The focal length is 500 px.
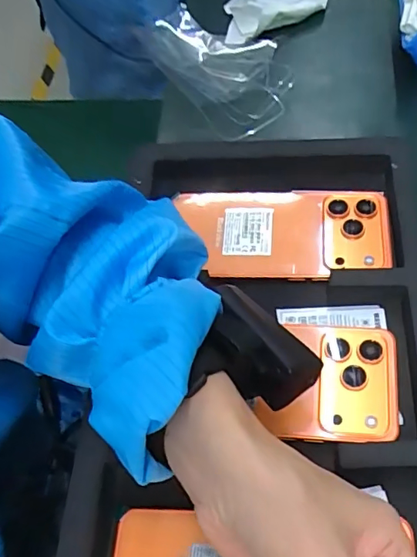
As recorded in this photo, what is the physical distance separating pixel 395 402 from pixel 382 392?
10 millimetres

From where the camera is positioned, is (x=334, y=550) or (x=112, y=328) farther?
(x=112, y=328)

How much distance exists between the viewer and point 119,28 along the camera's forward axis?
827 millimetres

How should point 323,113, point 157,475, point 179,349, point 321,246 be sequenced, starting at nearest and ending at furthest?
point 179,349 < point 157,475 < point 321,246 < point 323,113

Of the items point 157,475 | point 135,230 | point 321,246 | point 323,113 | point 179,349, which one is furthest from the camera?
point 323,113

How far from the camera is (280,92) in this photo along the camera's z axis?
468 mm

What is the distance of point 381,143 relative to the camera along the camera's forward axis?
0.38 metres

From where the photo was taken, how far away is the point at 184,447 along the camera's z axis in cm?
22.2

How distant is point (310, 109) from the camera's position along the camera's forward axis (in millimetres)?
459

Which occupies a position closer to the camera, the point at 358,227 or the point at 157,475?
the point at 157,475

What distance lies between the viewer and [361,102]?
0.46 m

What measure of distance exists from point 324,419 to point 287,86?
318mm

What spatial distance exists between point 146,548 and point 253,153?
0.29 metres

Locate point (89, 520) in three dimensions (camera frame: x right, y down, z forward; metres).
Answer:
(-0.067, 0.137, 0.279)

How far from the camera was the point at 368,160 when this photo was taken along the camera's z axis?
0.38m

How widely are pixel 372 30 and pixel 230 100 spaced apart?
0.16 metres

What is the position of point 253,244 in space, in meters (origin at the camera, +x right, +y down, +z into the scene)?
(0.034, -0.023, 0.361)

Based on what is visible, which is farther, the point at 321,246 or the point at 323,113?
the point at 323,113

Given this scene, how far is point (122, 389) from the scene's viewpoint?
215mm

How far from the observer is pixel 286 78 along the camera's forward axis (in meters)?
0.47

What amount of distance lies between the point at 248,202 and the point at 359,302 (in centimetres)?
11.5

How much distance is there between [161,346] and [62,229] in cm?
9.2

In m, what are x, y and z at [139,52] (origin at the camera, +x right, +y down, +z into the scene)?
(-0.104, -0.355, 0.832)
